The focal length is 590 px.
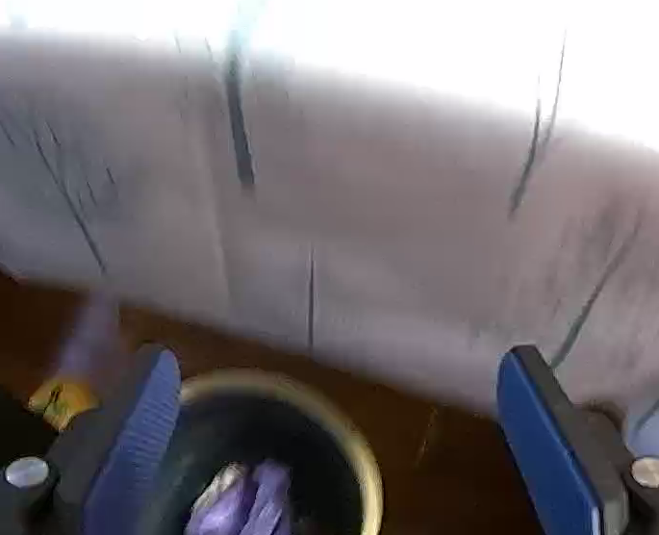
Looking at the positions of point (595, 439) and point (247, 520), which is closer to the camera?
point (595, 439)

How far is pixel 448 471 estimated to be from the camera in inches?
28.83

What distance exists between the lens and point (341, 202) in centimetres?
19.1

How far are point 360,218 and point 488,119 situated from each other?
5.9 cm

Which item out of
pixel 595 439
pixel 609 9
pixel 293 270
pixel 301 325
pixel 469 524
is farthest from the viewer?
pixel 469 524

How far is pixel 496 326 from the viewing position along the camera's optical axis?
9.21 inches

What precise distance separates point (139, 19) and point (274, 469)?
0.575 m

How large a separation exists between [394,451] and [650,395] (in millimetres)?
511

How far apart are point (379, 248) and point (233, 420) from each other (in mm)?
443

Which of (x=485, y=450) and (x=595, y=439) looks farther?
(x=485, y=450)

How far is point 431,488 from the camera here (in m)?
0.721

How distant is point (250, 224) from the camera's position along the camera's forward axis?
214mm

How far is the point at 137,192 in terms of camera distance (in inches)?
8.44

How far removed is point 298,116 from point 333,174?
24 mm

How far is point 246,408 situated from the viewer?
57.8cm

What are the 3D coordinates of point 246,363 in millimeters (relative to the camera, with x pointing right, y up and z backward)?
(-94, -110, -668)

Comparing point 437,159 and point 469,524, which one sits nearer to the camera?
point 437,159

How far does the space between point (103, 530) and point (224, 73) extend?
0.410 ft

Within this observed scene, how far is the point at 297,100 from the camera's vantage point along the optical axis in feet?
0.527

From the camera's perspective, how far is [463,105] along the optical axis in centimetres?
15.3

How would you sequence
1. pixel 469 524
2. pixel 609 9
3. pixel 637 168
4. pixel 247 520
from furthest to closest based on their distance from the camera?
1. pixel 469 524
2. pixel 247 520
3. pixel 609 9
4. pixel 637 168

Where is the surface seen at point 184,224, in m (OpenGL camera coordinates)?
(-0.056, 0.016, -0.225)

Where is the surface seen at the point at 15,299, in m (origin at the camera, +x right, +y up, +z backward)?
(-0.497, -0.062, -0.847)
